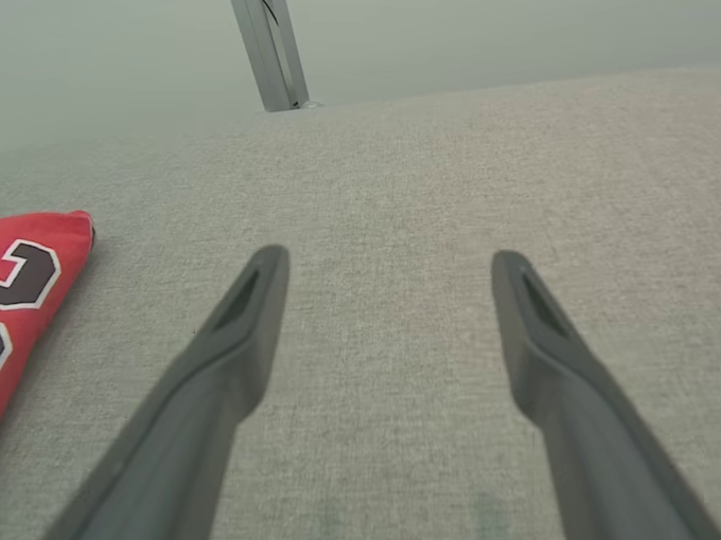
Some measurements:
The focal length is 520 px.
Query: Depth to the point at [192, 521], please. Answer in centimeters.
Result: 6.8 cm from the camera.
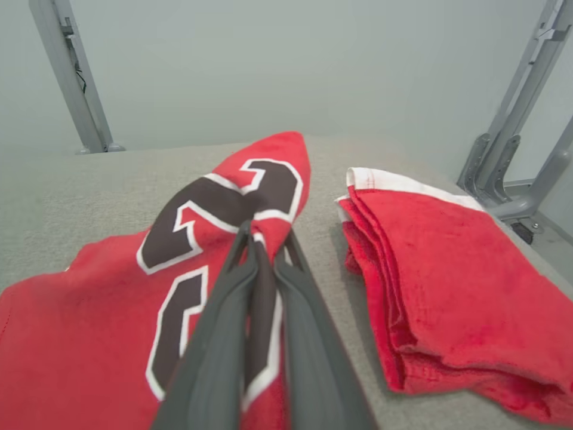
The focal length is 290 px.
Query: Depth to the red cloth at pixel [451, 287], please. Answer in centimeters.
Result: 18.6 cm from the camera.
